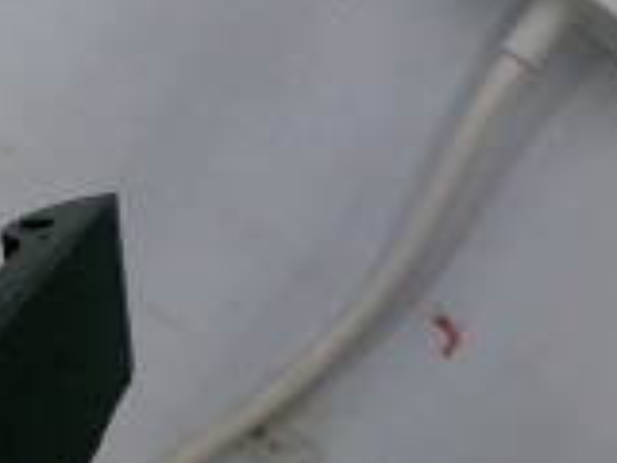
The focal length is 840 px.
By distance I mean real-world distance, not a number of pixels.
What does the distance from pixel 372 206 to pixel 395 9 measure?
0.051 meters

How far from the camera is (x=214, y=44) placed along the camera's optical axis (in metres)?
0.223

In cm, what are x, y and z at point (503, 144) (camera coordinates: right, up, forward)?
(5.0, 2.2, 21.4)

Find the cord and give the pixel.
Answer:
(379, 306)

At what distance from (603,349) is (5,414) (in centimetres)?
17.2

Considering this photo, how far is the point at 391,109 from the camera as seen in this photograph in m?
0.218

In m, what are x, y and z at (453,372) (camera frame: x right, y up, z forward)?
(0.038, -0.037, 0.220)

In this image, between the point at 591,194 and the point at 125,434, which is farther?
the point at 125,434

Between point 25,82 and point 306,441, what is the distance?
0.123 meters

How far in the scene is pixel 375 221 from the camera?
0.723 ft

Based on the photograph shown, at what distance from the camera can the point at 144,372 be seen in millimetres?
231

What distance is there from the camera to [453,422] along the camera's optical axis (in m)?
0.221

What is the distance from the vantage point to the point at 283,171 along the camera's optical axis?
222 mm

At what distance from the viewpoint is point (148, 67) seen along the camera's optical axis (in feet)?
0.739

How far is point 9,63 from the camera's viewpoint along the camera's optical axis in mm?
230

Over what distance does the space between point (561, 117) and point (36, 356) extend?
0.532 feet
